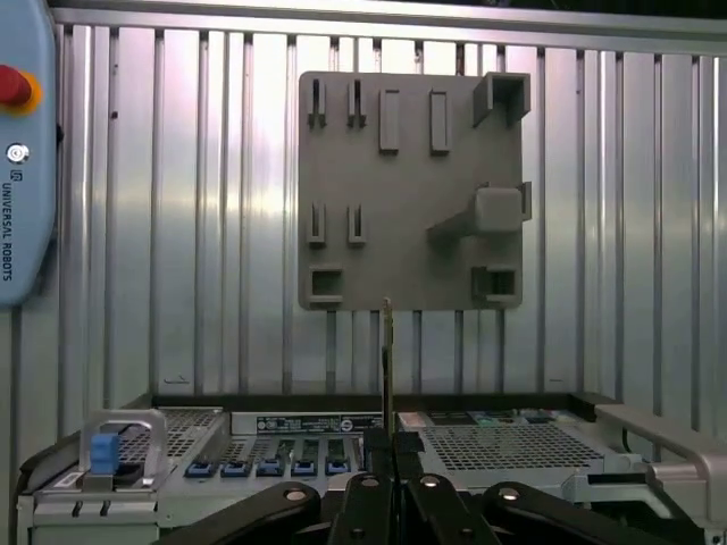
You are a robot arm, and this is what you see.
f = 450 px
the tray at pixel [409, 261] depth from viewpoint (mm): 413
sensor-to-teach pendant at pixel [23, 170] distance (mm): 362
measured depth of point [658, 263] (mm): 436
